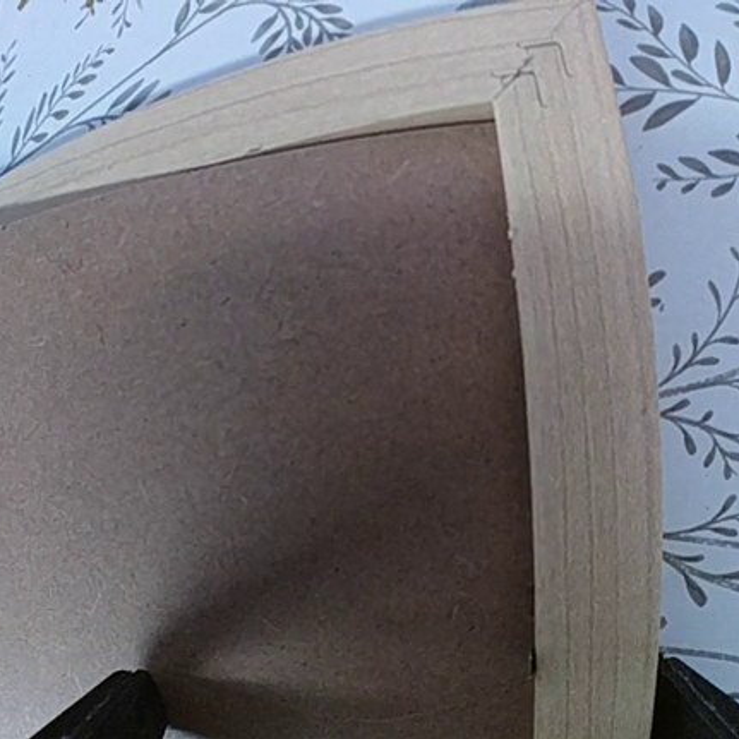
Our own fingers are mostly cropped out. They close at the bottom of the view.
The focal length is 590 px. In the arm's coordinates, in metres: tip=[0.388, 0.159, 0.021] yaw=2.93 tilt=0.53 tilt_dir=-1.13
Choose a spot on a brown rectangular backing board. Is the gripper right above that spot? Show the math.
Brown rectangular backing board: at (187, 427)
Where the gripper would land: (400, 699)
Gap right in the picture ≈ -0.040 m
Gap up in the picture ≈ 0.050 m
Picture right, in the arm's axes = (cos(yaw), sin(yaw)) = (cos(2.93), sin(2.93)) = (-0.978, 0.210)
Picture up, in the arm's axes = (-sin(yaw), cos(yaw)) = (-0.210, -0.978)
Move = gap right * picture right + gap up * picture up = -0.040 * (-0.978, 0.210) + 0.050 * (-0.210, -0.978) = (0.029, -0.057) m
Target = tip + move = (0.388, 0.159) + (0.029, -0.057) = (0.417, 0.102) m
Distance to move = sqrt(0.029^2 + (-0.057)^2) = 0.064 m
Lined up (within 0.02 m)? 0.064 >= 0.02, so no
